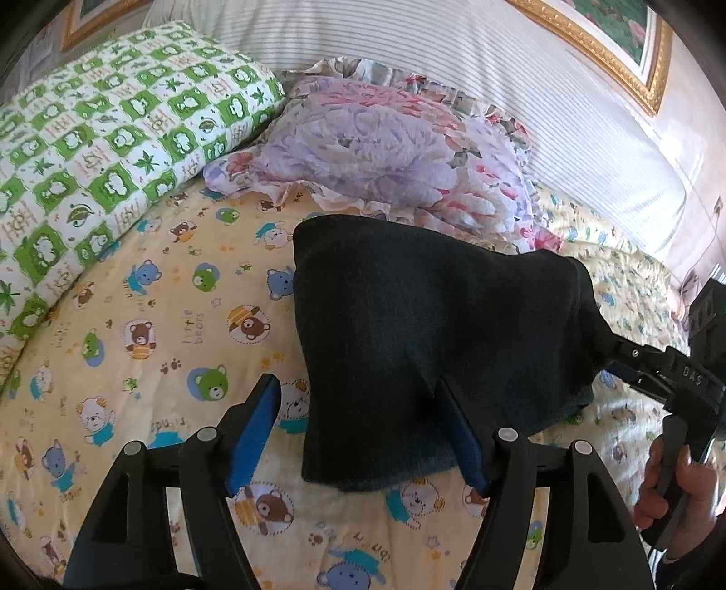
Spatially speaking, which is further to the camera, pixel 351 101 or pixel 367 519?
pixel 351 101

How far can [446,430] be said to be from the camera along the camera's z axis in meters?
0.09

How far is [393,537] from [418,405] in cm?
8.5

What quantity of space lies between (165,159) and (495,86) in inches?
19.24

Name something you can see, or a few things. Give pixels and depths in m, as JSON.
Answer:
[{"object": "folded dark pants", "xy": [431, 336], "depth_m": 0.134}, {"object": "floral pillow", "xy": [376, 150], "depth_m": 0.275}, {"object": "bear-print quilt", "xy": [150, 327], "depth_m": 0.160}]

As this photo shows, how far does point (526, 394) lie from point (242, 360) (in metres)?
0.17

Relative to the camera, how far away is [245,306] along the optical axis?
0.625 ft

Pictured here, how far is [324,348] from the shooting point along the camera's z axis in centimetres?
12.3

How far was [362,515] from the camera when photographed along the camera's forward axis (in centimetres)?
12.1

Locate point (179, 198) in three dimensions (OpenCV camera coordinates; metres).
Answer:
(-0.201, -0.121, 0.254)

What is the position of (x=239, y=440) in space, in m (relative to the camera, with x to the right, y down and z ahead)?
(-0.035, 0.040, 0.071)

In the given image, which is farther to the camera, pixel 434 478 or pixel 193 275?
pixel 193 275

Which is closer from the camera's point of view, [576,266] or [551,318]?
[551,318]

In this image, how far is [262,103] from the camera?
294 mm

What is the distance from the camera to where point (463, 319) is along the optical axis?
0.471 feet

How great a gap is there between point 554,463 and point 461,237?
0.27 metres

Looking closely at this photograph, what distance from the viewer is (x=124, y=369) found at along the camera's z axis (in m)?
0.14

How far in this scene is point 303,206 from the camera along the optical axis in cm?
26.4
